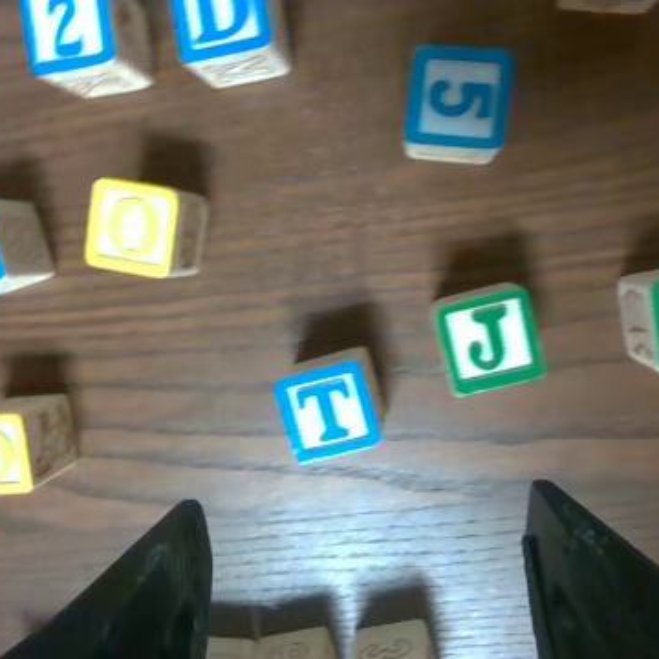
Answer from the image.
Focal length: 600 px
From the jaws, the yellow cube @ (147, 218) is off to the left as seen in the photo.
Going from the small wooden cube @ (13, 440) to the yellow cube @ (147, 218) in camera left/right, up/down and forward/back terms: 5.4 centimetres right, 7.7 centimetres up and 1.5 centimetres back.
